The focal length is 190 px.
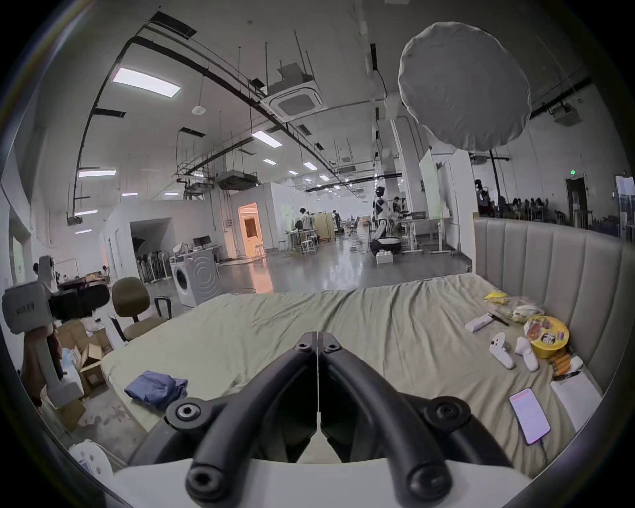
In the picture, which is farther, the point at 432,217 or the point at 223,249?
the point at 223,249

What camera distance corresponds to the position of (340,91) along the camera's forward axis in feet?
14.668

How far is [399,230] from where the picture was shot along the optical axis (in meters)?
4.364

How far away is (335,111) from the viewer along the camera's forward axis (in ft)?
18.470

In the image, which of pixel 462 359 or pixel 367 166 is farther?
pixel 367 166

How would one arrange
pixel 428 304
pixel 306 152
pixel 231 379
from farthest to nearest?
pixel 306 152 > pixel 428 304 > pixel 231 379

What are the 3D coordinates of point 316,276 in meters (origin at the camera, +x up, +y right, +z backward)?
(-0.417, -0.025, -3.484)

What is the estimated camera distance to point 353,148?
286.90 inches

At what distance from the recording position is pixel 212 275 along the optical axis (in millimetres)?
2692

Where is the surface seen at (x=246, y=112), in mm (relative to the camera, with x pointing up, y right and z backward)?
(4627, -2316, -4736)

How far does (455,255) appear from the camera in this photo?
2955 millimetres

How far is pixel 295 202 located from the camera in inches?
311.89

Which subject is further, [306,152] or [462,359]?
[306,152]

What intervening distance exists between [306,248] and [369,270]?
3.286 metres

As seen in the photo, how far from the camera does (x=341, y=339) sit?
2.142 feet

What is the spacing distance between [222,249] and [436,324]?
8.168m

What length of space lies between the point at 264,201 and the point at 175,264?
5.392 m

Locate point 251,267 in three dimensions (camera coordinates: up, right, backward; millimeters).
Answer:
(-387, -1996, -5472)

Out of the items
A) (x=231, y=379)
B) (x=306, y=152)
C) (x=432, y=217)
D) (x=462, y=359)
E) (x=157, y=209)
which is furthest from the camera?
(x=306, y=152)

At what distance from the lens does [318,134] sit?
7.068 meters

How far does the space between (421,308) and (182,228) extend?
7.955 meters

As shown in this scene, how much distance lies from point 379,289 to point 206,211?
26.965ft

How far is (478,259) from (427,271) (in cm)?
183.6
